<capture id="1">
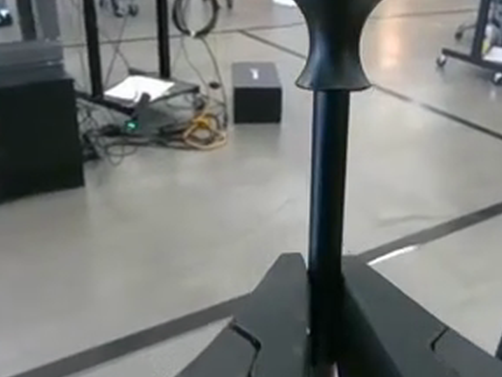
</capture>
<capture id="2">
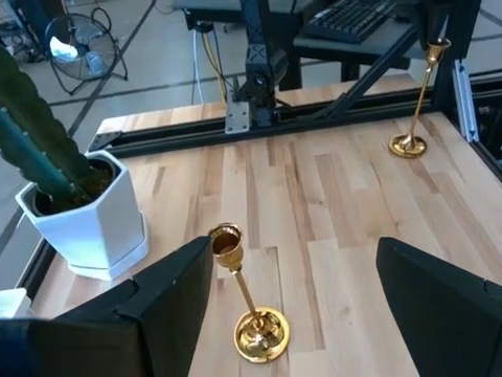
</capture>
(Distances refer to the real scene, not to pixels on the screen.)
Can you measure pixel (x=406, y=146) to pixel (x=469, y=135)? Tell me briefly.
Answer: Pixel (x=406, y=146) and pixel (x=469, y=135) are 0.12m apart.
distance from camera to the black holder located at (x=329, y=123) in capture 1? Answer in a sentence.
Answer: The camera depth at the black holder located at (x=329, y=123) in capture 1 is 0.09m.
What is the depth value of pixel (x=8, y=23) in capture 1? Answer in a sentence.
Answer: As far as I can tell, pixel (x=8, y=23) in capture 1 is 3.42m from the camera.
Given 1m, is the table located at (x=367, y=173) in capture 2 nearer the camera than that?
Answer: yes
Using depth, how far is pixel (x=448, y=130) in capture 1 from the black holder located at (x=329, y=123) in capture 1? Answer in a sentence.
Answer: In the real scene, pixel (x=448, y=130) in capture 1 and the black holder located at (x=329, y=123) in capture 1 are separated by 3.28m, point to point.
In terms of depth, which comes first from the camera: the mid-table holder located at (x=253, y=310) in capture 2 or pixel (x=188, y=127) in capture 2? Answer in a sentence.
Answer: In the comparison between the mid-table holder located at (x=253, y=310) in capture 2 and pixel (x=188, y=127) in capture 2, the closer to the camera is the mid-table holder located at (x=253, y=310) in capture 2.
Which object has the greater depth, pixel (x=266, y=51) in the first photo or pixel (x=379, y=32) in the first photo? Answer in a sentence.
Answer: Ranking pixel (x=266, y=51) in the first photo and pixel (x=379, y=32) in the first photo by depth, the farther comes out as pixel (x=379, y=32) in the first photo.
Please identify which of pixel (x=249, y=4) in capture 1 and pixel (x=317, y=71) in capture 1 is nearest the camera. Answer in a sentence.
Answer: Of pixel (x=249, y=4) in capture 1 and pixel (x=317, y=71) in capture 1, nearest the camera position is pixel (x=317, y=71) in capture 1.
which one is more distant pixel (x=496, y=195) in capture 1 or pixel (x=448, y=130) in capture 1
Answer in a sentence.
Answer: Ranking pixel (x=496, y=195) in capture 1 and pixel (x=448, y=130) in capture 1 by depth, the farther comes out as pixel (x=448, y=130) in capture 1.
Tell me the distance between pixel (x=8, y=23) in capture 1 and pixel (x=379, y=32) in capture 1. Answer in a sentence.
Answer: Measured point to point, pixel (x=8, y=23) in capture 1 and pixel (x=379, y=32) in capture 1 are 3.11m apart.
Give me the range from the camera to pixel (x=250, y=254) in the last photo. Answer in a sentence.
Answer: The camera sees pixel (x=250, y=254) in the last photo at a depth of 0.50m.
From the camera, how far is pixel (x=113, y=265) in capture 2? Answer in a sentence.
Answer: From where the picture was taken, pixel (x=113, y=265) in capture 2 is about 0.49m away.
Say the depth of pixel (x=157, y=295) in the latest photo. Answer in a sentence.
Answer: Pixel (x=157, y=295) in the latest photo has a depth from the camera of 0.07m.
